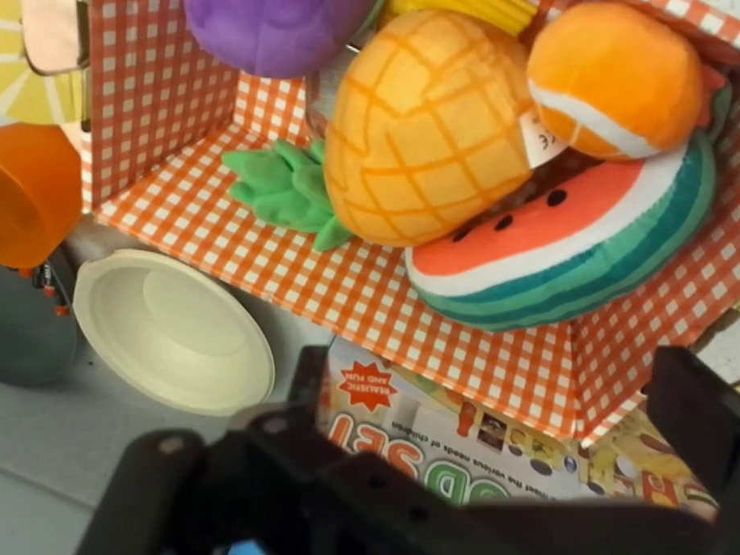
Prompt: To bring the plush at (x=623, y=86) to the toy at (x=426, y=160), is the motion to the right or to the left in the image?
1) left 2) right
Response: 1

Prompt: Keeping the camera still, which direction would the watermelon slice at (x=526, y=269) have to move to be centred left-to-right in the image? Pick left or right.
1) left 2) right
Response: 1

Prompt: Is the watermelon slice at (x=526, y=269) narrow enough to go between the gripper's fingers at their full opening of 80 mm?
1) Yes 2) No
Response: 1

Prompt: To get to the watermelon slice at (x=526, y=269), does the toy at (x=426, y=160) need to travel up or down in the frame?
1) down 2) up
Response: 1

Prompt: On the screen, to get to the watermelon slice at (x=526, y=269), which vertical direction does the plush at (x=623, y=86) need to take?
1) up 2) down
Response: 2

